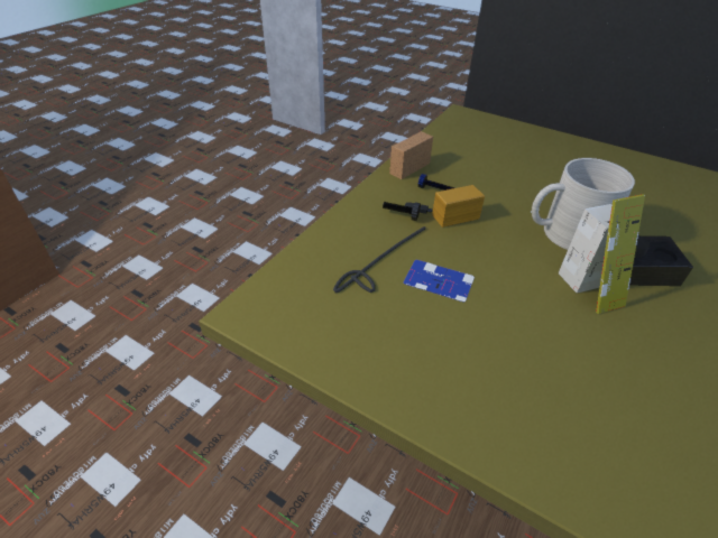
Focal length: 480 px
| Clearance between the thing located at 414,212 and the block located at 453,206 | 20 millimeters |
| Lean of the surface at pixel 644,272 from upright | 0° |
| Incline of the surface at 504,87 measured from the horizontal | 90° |
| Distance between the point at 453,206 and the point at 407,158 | 153 millimeters |
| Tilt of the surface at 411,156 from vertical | 1° |
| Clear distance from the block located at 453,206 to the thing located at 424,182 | 35 millimeters |
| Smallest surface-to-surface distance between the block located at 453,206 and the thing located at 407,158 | 114 millimeters |
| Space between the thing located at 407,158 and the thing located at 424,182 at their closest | 33 millimeters |
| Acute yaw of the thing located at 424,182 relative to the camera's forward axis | 63° |
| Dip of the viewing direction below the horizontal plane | 42° |
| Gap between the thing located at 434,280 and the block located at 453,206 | 88 millimeters |
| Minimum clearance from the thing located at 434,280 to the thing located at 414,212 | 85 millimeters |
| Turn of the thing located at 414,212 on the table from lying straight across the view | 19° |
